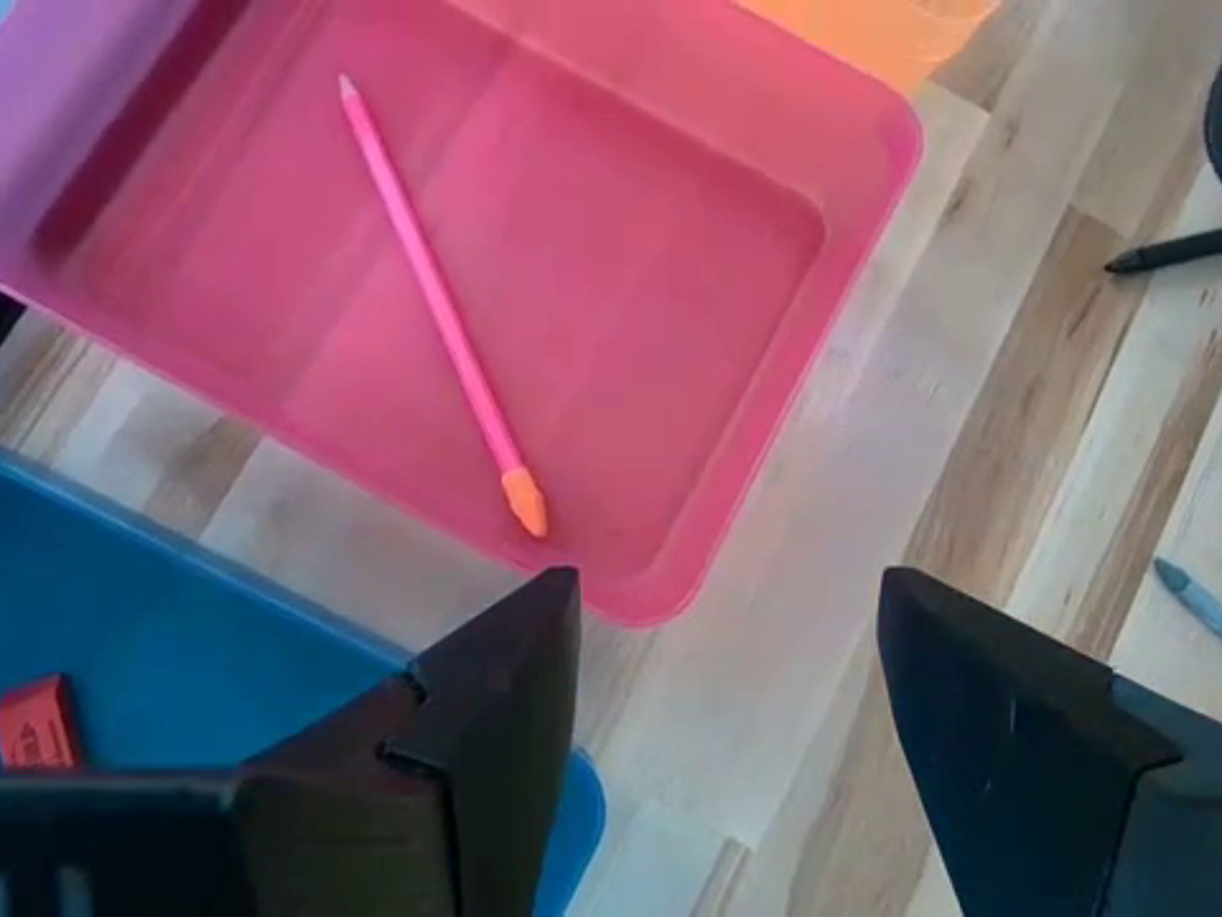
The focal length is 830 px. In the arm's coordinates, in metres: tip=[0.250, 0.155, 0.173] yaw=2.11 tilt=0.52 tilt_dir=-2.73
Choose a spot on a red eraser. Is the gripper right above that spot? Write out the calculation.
Red eraser: at (29, 722)
Going straight down, the gripper lands at: (673, 607)
Error right in the image ≈ -0.206 m
Error up in the image ≈ -0.038 m
Image right, in the arm's axes = (cos(yaw), sin(yaw)) = (cos(2.11), sin(2.11)) = (-0.513, 0.858)
Image up, in the arm's axes = (-sin(yaw), cos(yaw)) = (-0.858, -0.513)
Move = error right * image right + error up * image up = -0.206 * (-0.513, 0.858) + (-0.038) * (-0.858, -0.513) = (0.138, -0.157) m
New position = tip + move = (0.250, 0.155) + (0.138, -0.157) = (0.388, -0.002) m
Distance to move = sqrt(0.138^2 + (-0.157)^2) = 0.209 m
Lined up (within 0.02 m)? 0.209 >= 0.02, so no
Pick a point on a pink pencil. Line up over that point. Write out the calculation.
Pink pencil: at (441, 314)
Going straight down, the gripper lands at: (673, 607)
Error right in the image ≈ -0.081 m
Error up in the image ≈ 0.104 m
Image right, in the arm's axes = (cos(yaw), sin(yaw)) = (cos(2.11), sin(2.11)) = (-0.513, 0.858)
Image up, in the arm's axes = (-sin(yaw), cos(yaw)) = (-0.858, -0.513)
Move = error right * image right + error up * image up = -0.081 * (-0.513, 0.858) + 0.104 * (-0.858, -0.513) = (-0.048, -0.123) m
New position = tip + move = (0.250, 0.155) + (-0.048, -0.123) = (0.202, 0.032) m
Distance to move = sqrt((-0.048)^2 + (-0.123)^2) = 0.132 m
Lined up before moving (within 0.02 m)? 0.132 >= 0.02, so no
